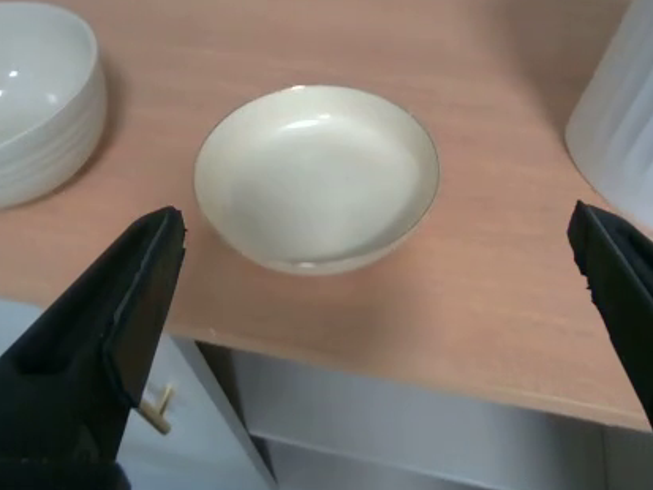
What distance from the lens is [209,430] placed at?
1.865 ft

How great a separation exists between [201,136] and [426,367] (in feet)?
0.72

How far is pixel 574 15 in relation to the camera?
42.5 centimetres

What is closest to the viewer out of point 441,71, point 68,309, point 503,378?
point 68,309

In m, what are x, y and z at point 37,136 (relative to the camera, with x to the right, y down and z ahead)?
(-0.154, -0.058, 0.276)

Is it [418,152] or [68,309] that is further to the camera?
[418,152]

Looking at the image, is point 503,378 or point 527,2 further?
point 527,2

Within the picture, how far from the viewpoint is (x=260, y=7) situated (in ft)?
1.48

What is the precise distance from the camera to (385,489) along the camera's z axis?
0.78m

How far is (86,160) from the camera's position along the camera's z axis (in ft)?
1.07

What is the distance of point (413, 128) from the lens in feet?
1.07

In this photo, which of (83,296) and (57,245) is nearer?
(83,296)

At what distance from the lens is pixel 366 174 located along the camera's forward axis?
328 millimetres

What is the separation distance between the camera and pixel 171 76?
0.40 metres

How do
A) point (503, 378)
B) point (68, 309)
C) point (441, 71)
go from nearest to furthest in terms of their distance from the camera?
1. point (68, 309)
2. point (503, 378)
3. point (441, 71)

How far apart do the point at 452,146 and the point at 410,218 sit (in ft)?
0.27

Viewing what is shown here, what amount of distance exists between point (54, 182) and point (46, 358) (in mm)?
265

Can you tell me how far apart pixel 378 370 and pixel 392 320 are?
2.8 cm

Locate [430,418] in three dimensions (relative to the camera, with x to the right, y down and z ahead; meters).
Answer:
(0.117, 0.193, 0.578)

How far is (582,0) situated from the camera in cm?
43.6

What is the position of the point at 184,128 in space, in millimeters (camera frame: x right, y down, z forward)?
(-100, -83, 366)

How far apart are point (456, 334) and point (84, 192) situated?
0.25 meters

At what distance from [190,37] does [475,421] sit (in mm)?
486
